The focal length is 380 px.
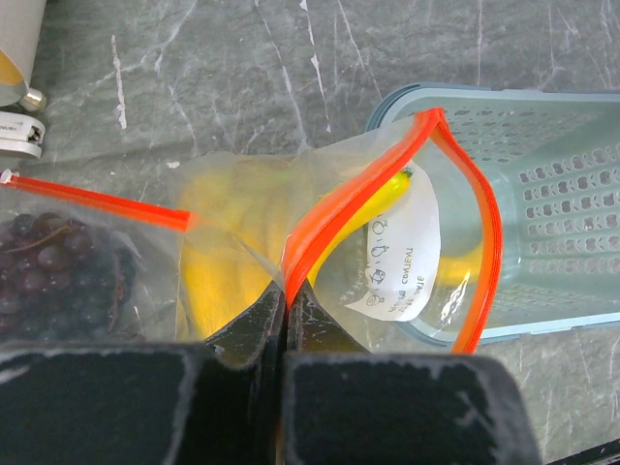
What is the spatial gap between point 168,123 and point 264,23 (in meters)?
0.167

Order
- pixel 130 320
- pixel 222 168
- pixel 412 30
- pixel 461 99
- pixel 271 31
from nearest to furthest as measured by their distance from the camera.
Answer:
pixel 461 99 → pixel 130 320 → pixel 222 168 → pixel 271 31 → pixel 412 30

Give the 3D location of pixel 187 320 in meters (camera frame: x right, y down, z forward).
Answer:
(-0.121, 0.084, 0.375)

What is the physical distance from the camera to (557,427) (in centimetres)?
47.9

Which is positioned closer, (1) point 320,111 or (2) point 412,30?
(1) point 320,111

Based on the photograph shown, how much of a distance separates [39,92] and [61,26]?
0.084 metres

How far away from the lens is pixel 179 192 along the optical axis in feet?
1.338

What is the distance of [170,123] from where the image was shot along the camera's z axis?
16.26 inches

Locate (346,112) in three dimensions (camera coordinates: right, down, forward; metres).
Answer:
(0.045, -0.147, 0.457)

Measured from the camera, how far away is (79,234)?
0.372m

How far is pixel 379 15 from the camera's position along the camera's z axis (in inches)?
18.83

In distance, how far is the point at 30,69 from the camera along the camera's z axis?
32.3cm

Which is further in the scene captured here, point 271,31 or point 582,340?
point 582,340

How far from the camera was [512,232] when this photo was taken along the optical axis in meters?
0.490

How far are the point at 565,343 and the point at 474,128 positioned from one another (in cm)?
32.9

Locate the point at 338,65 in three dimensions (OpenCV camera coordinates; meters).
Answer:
(0.036, -0.207, 0.461)

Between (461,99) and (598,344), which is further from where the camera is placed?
(598,344)

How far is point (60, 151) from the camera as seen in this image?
387 millimetres

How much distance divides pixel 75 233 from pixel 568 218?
523mm

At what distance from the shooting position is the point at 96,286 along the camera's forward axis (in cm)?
36.7

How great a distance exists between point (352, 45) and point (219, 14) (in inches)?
6.36

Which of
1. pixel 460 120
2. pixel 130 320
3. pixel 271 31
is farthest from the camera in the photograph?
pixel 271 31

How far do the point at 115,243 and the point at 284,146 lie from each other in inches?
8.19
